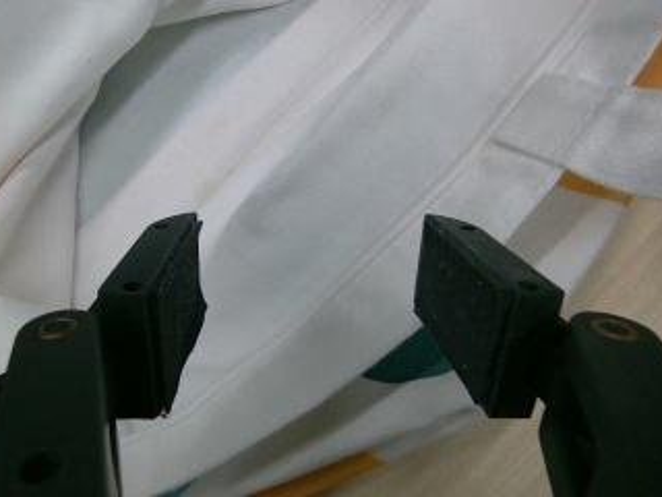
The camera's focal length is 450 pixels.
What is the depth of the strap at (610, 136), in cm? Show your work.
Physical size ≈ 2.4 cm
Edges: (603, 183), (618, 87)
Size in pixels = √((618 − 603)² + (183 − 87)²) = 97 px
Distance = focal length × physical size ÷ size in pixels = 450 × 2.4 ÷ 97 = 11.1 cm
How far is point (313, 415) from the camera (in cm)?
12.7
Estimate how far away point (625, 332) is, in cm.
7.0
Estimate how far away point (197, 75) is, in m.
0.206
